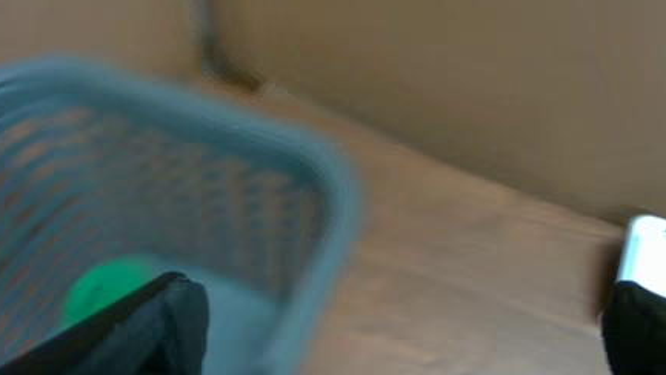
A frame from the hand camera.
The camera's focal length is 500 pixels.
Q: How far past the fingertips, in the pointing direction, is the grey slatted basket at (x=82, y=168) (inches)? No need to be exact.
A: It's 12 inches.
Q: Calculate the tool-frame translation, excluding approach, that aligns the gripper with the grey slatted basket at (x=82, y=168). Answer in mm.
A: Move the gripper 284 millimetres to the left and 155 millimetres down.
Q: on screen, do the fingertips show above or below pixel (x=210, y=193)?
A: The fingertips appear below pixel (x=210, y=193) in the image.
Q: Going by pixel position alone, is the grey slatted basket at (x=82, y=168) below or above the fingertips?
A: The grey slatted basket at (x=82, y=168) appears above the fingertips in the image.
